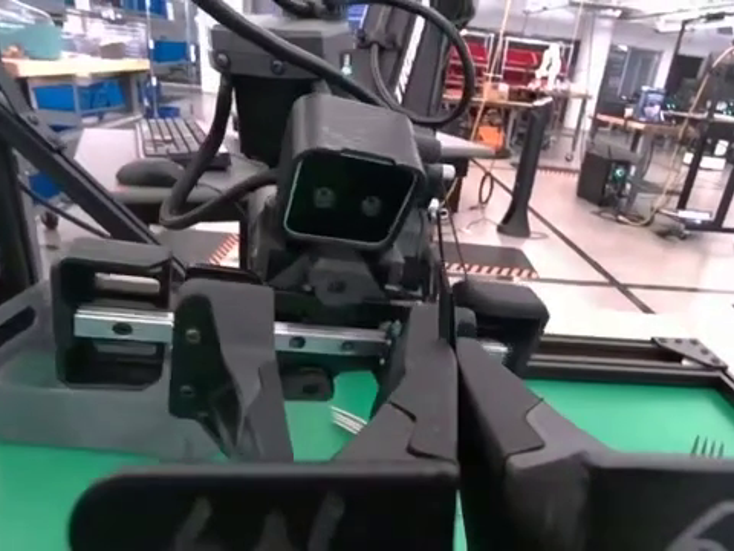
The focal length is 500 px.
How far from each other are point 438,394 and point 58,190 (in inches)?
20.77

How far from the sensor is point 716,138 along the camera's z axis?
3789mm

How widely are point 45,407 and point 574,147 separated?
16.090ft

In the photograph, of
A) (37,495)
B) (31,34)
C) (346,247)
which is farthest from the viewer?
(31,34)

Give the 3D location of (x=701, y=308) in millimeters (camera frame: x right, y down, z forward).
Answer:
(1833, 180, 2583)

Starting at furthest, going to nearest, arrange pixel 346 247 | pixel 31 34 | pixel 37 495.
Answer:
pixel 31 34 > pixel 37 495 > pixel 346 247

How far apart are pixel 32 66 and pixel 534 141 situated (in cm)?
303.4

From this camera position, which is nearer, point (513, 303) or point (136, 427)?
point (513, 303)

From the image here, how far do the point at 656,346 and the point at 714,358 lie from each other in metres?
0.064

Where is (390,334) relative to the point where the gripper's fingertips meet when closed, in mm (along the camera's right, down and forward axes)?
(-7, 5, 94)

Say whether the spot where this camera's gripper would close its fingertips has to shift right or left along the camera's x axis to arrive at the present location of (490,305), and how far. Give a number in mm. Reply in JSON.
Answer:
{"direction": "right", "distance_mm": 35}

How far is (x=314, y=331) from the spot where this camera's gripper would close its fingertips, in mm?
94

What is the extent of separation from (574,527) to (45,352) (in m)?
0.515

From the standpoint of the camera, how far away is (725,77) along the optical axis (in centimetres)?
373.1

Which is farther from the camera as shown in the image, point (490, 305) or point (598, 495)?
point (490, 305)

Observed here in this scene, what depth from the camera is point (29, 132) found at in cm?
42.3

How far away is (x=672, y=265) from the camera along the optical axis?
3.073 m

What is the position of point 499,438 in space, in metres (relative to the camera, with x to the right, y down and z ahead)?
(0.018, 0.022, 0.064)

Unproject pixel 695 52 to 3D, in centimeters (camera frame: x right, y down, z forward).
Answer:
(283.1, -192.3, 407.1)

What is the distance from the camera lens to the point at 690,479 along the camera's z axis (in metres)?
0.033

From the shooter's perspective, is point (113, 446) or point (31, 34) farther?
point (31, 34)

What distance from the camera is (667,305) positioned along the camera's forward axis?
2.597m

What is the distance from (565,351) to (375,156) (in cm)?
49.5

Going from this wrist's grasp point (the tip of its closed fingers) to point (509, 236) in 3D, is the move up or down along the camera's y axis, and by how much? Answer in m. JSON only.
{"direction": "up", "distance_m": 0.303}

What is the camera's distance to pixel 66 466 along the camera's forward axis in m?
0.381

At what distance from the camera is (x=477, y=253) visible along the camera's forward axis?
3.125 metres

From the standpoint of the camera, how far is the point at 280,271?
201mm
